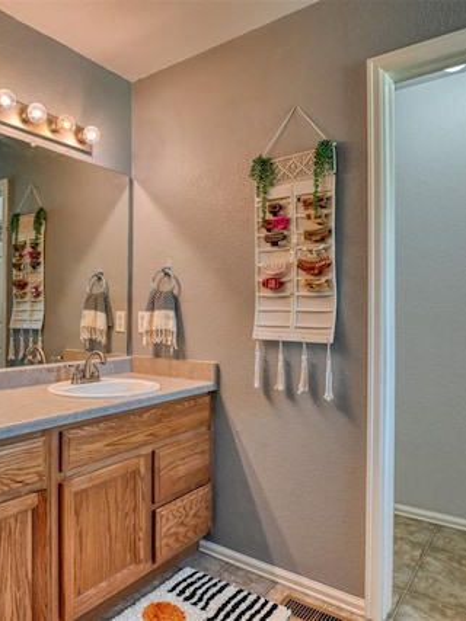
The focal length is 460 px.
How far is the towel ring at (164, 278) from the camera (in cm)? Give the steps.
Endpoints: (151, 285), (180, 285)
True size ~ 14.7 cm
Size in the image = 180 - 151 = 29 px
Distance = focal length * true size / size in the image = 460 * 14.7 / 29 = 233.2 cm
